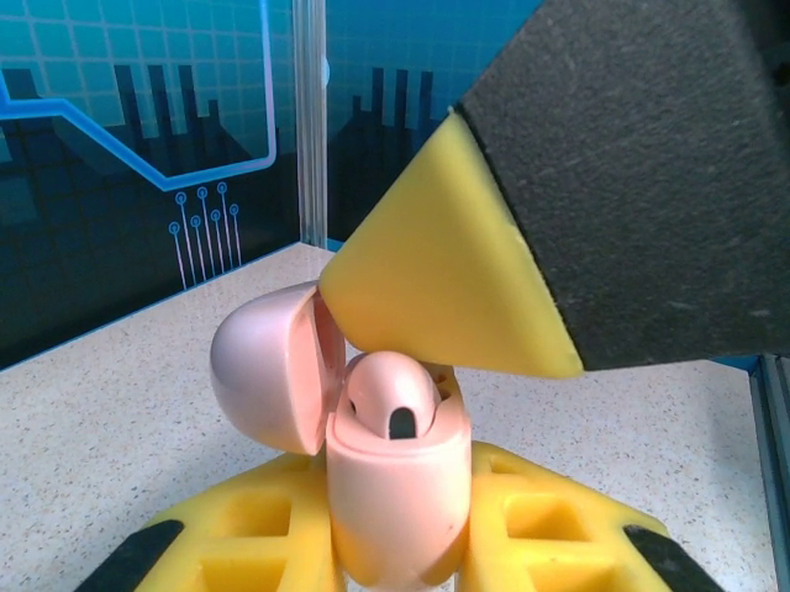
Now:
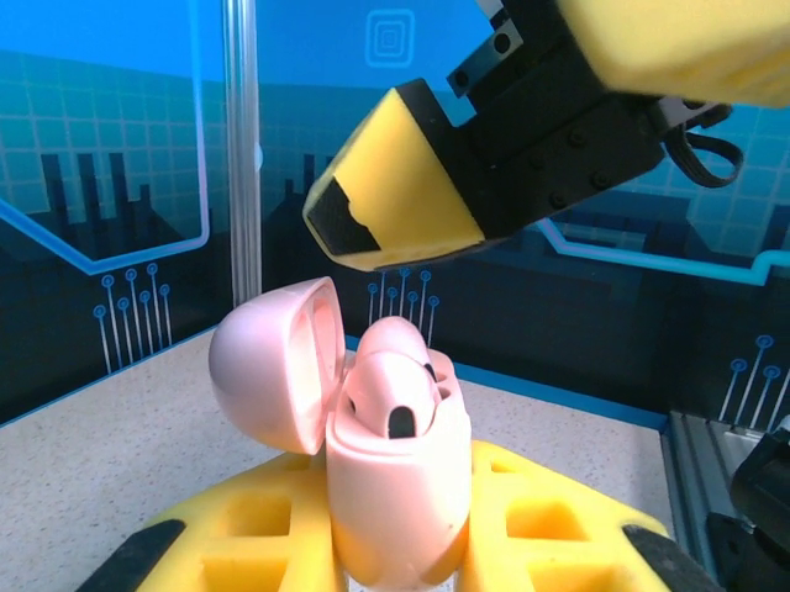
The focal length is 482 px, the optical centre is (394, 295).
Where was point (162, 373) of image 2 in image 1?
[233, 290]
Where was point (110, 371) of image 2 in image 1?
[185, 287]
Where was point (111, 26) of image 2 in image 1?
out of view
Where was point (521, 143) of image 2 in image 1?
moved
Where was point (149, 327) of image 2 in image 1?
[220, 246]
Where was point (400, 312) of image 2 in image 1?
hidden
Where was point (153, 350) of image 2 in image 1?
[224, 269]
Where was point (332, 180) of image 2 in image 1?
moved
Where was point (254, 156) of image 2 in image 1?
[321, 70]
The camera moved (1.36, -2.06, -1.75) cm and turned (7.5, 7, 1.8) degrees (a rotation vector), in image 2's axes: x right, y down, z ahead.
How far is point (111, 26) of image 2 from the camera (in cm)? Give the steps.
In image 1: out of view, so can't triangulate
Depth: about 60.2 cm
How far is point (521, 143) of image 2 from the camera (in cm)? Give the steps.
In image 1: it moved, so can't triangulate
Depth: about 15.9 cm
